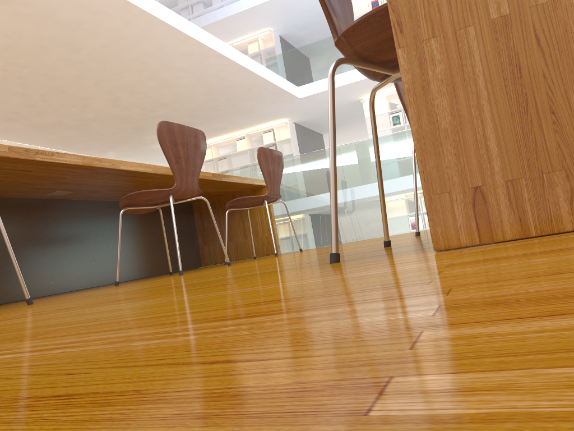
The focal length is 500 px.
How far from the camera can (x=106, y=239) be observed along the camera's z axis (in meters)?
3.28

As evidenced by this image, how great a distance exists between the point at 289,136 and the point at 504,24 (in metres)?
10.5

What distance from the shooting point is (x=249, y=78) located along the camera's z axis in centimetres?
809

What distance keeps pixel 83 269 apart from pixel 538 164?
295cm

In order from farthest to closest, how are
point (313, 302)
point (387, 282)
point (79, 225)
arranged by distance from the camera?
point (79, 225) > point (387, 282) > point (313, 302)

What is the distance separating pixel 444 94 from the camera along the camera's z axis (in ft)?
2.05

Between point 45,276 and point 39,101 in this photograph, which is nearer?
point 45,276

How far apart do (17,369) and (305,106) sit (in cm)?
994

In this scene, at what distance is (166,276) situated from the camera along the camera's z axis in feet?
8.37

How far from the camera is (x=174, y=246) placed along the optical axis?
3935mm

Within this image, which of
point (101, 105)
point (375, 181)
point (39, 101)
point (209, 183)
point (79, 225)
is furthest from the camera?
point (101, 105)

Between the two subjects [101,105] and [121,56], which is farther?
[101,105]

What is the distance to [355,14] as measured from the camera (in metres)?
10.1

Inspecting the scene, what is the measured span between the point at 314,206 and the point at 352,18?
2.85m

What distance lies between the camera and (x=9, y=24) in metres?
5.67

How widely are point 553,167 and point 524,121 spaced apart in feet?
0.21

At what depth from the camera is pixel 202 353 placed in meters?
0.20

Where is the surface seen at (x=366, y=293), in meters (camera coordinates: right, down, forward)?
(0.05, 0.05, 0.31)

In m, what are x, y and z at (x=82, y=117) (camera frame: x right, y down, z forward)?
(-3.59, -1.72, 8.70)

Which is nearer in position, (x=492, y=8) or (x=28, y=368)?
(x=28, y=368)

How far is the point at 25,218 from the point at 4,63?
4743mm

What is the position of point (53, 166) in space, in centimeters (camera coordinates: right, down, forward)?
(-102, -21, 218)

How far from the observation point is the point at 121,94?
8.02 metres
